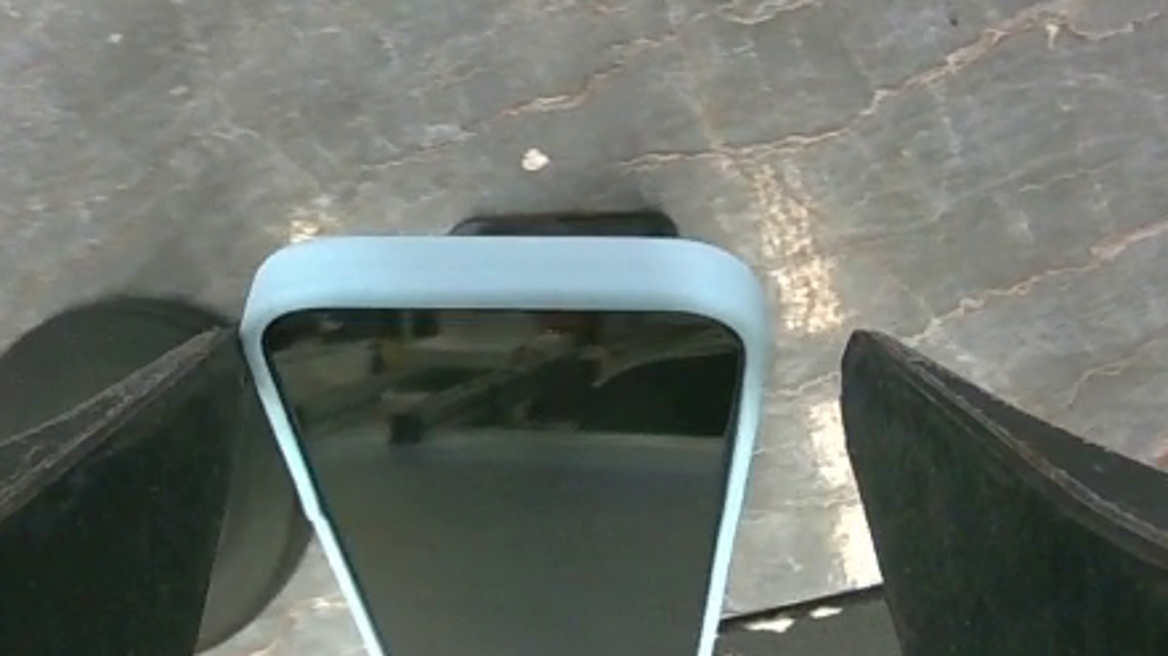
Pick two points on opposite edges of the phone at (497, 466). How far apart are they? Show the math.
Real span ≈ 7.5 cm
Edge pixels: (288, 466), (749, 466)
Span in pixels = 749 - 288 = 461 px
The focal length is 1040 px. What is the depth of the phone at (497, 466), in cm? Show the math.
Distance = focal length · real span / span in pixels = 1040 · 7.5 / 461 = 16.9 cm
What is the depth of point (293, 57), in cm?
31.8
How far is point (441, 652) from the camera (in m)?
0.225
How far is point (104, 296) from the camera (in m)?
0.325
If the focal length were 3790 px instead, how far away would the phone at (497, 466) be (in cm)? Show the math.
Distance = focal length · real span / span in pixels = 3790 · 7.5 / 461 = 61.7 cm
